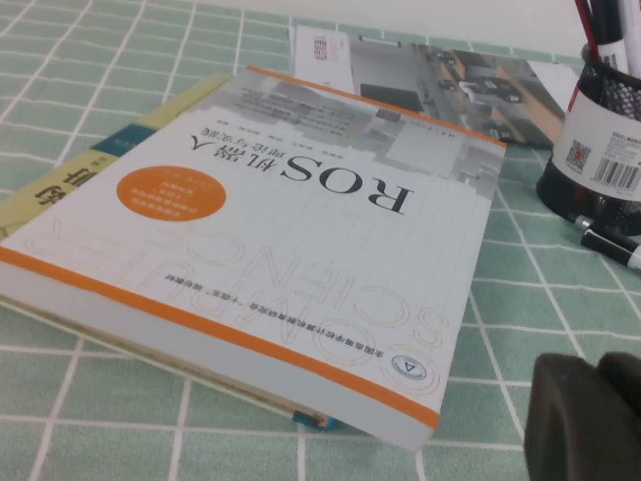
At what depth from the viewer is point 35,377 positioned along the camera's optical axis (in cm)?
27.9

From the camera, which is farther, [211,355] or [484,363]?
[484,363]

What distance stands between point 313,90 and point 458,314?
0.742ft

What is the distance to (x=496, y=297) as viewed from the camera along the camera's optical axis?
0.371 metres

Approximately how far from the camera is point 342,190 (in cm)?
36.3

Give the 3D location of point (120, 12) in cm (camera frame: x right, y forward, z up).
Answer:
(-19.4, 67.3, 22.1)

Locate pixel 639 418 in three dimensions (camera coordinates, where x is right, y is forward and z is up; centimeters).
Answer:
(4.2, 8.9, -2.3)

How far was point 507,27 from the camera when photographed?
2.432 ft

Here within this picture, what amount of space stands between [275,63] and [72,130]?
22.0cm

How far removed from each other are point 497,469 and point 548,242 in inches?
7.56

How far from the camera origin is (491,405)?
0.996ft

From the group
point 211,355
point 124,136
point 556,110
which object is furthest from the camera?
point 556,110

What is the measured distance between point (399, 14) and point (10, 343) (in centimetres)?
56.4

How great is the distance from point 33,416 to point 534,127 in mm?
449

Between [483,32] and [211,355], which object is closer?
[211,355]

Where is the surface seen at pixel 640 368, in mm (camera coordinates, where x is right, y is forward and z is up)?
(49, 105, -20)

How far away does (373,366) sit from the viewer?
259 mm

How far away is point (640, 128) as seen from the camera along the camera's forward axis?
0.407 meters

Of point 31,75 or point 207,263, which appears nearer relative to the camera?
point 207,263

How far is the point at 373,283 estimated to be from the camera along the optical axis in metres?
0.302

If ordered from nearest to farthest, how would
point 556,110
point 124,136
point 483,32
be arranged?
point 124,136 < point 556,110 < point 483,32

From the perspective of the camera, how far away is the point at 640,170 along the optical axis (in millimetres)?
420

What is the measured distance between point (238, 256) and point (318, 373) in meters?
0.073
